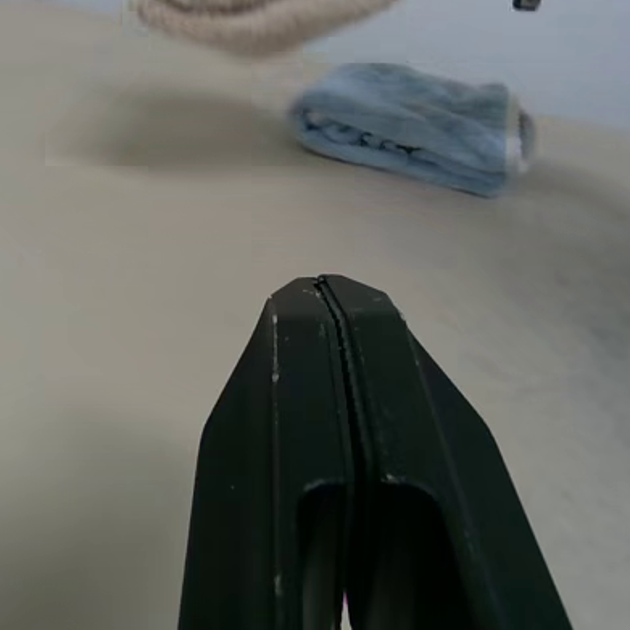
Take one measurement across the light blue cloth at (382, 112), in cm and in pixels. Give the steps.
Physical size ≈ 15.1 cm
Edges: (302, 93), (531, 150)
Size in pixels = √((531 - 302)² + (150 - 93)²) = 236 px
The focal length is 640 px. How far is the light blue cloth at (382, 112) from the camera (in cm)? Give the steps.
Depth = focal length · physical size / size in pixels = 640 · 15.1 / 236 = 40.9 cm
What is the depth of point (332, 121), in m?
0.417
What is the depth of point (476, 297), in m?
0.282
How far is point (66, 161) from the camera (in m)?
0.358
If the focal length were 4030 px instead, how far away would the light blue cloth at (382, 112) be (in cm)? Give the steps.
Depth = focal length · physical size / size in pixels = 4030 · 15.1 / 236 = 257.9 cm
